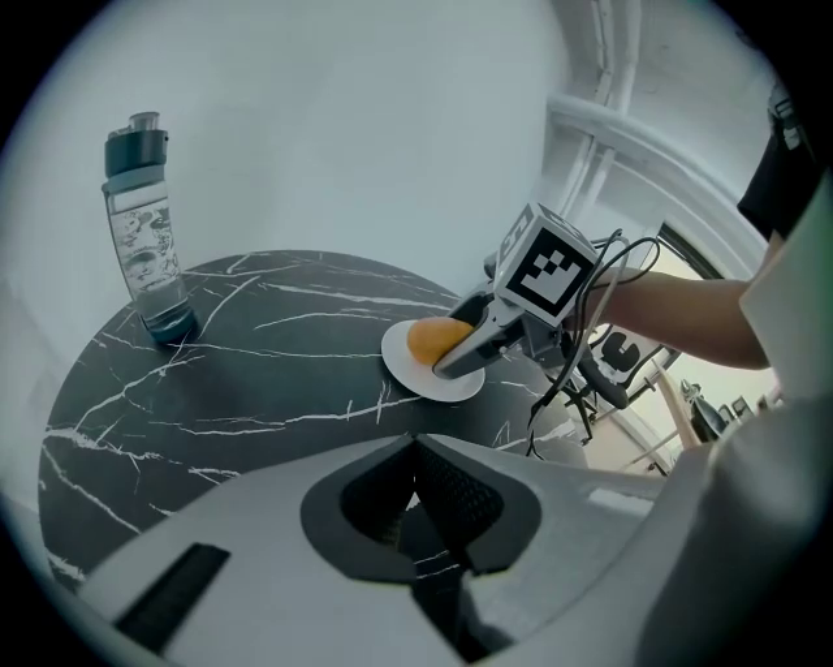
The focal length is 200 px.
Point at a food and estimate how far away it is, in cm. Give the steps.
Position in the image: (432, 336)
Edge pixels: (412, 353), (452, 319)
Apparent size = √((452 - 412)² + (353 - 319)²) = 52 px
Physical size ≈ 6.1 cm
Distance = focal length × physical size / apparent size = 200 × 6.1 / 52 = 23.5 cm
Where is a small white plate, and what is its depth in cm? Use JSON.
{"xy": [418, 375], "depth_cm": 24.8}
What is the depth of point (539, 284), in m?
0.13
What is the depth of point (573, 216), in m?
1.16
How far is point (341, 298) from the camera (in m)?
0.34
